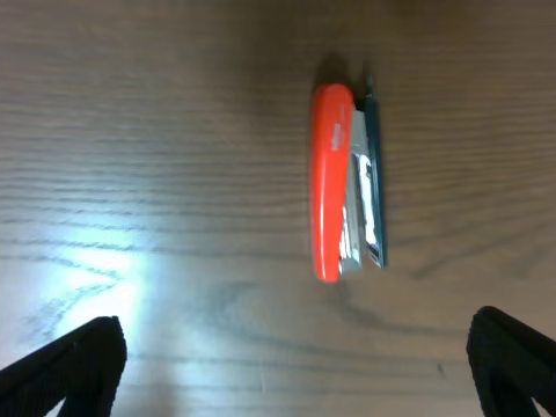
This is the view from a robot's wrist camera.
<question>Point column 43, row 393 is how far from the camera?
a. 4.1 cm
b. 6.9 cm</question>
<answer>b. 6.9 cm</answer>
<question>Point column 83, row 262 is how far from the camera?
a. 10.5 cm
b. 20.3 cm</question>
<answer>b. 20.3 cm</answer>
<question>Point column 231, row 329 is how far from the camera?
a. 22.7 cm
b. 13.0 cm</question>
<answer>a. 22.7 cm</answer>
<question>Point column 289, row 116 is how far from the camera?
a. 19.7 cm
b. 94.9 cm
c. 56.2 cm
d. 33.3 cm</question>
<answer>a. 19.7 cm</answer>
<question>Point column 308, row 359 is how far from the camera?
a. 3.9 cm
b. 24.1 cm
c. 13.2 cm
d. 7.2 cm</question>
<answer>b. 24.1 cm</answer>
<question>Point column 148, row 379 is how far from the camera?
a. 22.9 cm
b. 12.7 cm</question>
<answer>a. 22.9 cm</answer>
